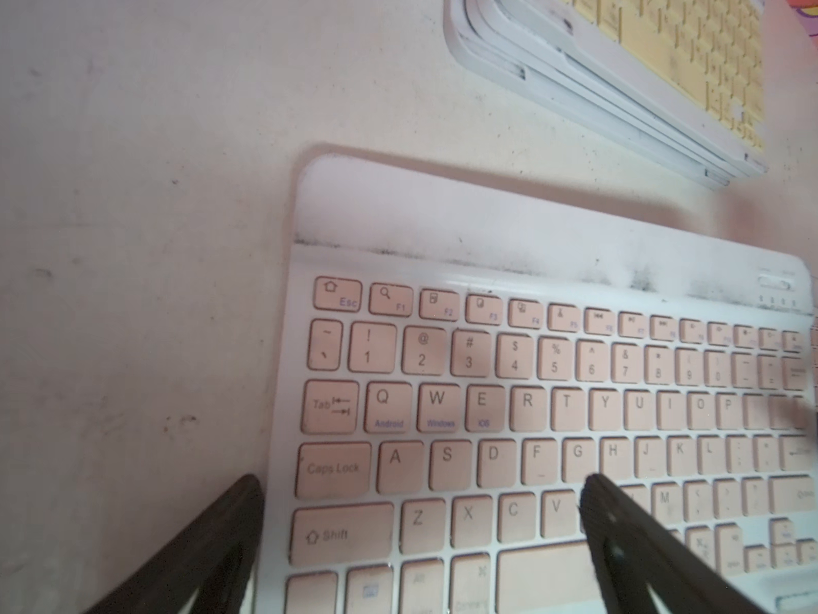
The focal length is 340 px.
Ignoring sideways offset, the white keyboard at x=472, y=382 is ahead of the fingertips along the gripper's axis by 26 mm.
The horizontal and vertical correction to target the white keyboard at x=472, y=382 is 16 mm to the right and 16 mm up.
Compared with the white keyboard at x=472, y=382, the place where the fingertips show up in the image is lower.
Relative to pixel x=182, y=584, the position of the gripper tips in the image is higher.
